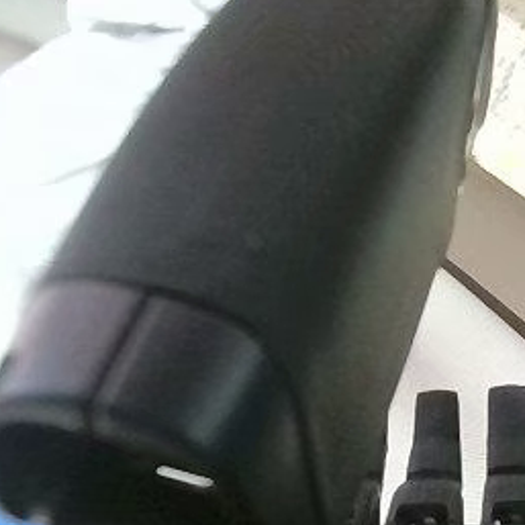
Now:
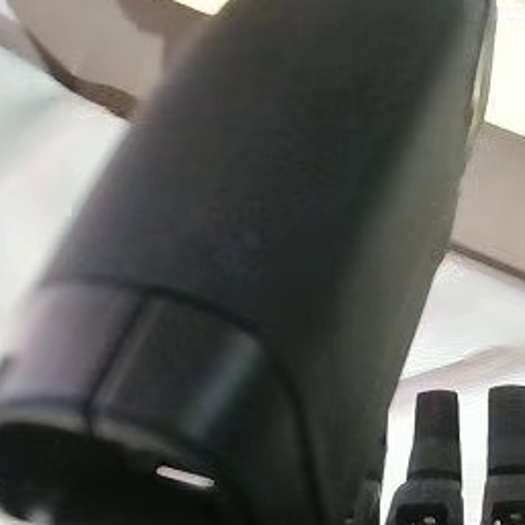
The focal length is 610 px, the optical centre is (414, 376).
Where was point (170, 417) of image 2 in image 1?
on the gripper
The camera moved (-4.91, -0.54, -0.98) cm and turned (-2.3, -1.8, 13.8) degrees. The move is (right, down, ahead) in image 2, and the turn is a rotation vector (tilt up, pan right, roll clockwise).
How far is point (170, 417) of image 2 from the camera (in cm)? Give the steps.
Match in image 1: it moves with the camera, so can't triangulate
Depth ≈ 5.0 cm
